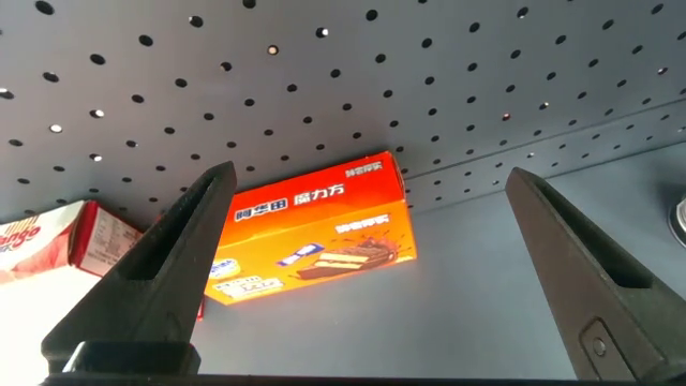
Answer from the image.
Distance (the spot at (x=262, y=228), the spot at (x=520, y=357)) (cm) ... 19
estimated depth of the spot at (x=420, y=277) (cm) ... 28
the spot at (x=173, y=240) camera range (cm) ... 9
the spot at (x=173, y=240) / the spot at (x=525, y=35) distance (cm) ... 20
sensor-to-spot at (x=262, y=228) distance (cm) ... 23
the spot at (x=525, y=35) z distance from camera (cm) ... 19
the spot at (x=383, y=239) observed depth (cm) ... 25
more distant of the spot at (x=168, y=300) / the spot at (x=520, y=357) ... spot at (x=520, y=357)
